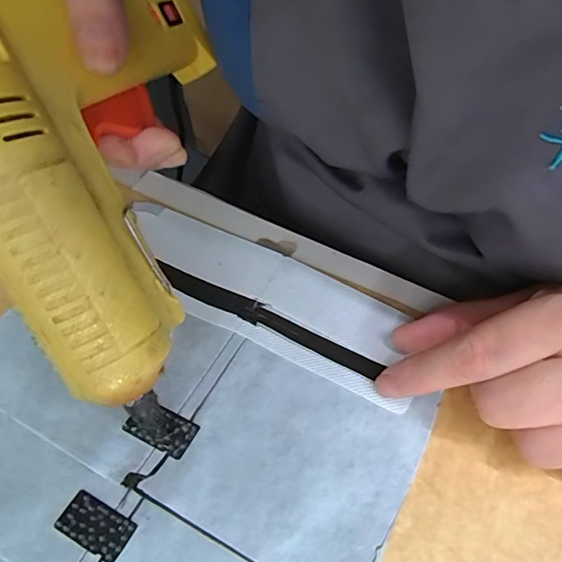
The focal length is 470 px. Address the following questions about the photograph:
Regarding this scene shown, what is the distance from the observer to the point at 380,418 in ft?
0.648

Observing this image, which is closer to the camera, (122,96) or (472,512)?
(472,512)

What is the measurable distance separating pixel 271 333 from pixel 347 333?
3.6 centimetres

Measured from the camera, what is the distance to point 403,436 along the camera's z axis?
0.193 m

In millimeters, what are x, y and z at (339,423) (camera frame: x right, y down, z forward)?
(25, 62, 198)

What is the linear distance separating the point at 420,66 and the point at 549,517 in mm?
171

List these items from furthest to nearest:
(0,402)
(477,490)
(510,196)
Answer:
1. (0,402)
2. (477,490)
3. (510,196)

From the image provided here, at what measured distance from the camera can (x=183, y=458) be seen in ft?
0.620

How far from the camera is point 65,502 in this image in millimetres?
184

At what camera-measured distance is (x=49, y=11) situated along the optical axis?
0.182m

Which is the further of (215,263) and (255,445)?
(215,263)

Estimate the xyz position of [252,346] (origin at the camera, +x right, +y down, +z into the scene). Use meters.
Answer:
(-0.013, 0.031, 0.218)

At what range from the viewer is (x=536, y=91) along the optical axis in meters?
0.141

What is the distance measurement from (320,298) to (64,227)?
0.398ft

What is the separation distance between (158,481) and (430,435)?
114 mm

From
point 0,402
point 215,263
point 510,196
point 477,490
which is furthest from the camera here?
point 215,263

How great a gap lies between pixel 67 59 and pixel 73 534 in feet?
0.573

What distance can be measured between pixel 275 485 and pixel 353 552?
0.039m

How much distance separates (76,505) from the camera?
7.17 inches

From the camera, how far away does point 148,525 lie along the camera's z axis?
6.98 inches

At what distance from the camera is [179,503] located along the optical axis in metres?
0.178

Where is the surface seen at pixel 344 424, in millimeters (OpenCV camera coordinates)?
(28, 62, 197)

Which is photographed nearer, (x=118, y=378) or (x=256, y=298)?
(x=118, y=378)
